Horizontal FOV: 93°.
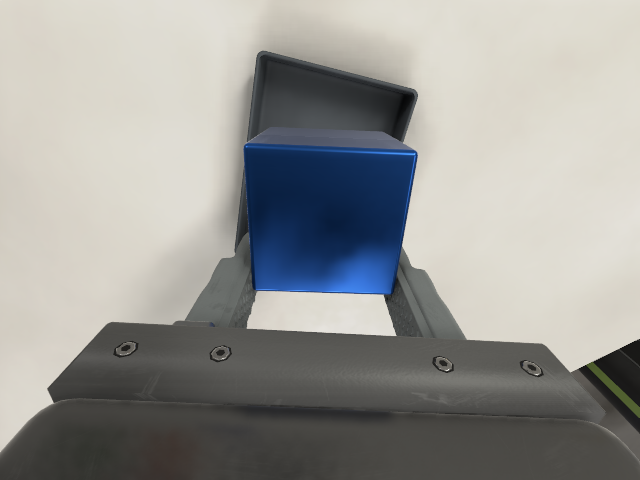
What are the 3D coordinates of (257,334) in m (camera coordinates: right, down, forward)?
(-0.015, 0.023, 0.074)

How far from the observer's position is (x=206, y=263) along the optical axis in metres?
0.346

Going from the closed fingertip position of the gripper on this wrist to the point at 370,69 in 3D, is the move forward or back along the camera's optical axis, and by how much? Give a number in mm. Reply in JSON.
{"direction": "forward", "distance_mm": 101}

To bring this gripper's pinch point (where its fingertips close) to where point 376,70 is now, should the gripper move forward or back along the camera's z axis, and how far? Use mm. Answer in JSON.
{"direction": "forward", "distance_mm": 102}

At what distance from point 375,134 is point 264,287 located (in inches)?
3.37

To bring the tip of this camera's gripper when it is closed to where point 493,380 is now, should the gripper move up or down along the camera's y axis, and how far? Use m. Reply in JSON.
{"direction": "down", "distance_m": 0.024}

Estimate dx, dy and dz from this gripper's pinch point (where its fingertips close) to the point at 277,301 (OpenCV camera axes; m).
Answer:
(-0.053, 0.068, 0.206)

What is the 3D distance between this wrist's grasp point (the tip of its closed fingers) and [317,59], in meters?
0.189

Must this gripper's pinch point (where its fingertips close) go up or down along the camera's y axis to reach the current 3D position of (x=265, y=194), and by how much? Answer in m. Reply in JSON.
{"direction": "up", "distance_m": 0.023}

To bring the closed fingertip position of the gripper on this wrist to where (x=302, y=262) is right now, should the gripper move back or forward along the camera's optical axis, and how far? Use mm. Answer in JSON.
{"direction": "back", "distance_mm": 43}

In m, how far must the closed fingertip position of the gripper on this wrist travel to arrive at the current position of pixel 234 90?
0.192

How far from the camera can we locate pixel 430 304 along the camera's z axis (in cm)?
11.0

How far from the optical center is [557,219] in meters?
0.329

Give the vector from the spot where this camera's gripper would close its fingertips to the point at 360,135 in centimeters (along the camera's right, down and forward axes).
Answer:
(1.7, -5.3, -2.9)

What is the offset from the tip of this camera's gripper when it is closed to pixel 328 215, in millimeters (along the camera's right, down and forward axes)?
(2, -16, -52)

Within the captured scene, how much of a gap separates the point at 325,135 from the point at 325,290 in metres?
0.066

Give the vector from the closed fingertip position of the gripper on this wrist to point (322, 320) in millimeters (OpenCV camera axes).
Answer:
(2, 95, 220)

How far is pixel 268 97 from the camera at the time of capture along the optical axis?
0.888ft

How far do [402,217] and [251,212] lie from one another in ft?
0.183

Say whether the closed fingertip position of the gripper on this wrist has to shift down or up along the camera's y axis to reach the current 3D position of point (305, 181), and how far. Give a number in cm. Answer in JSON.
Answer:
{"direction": "up", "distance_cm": 2.7}
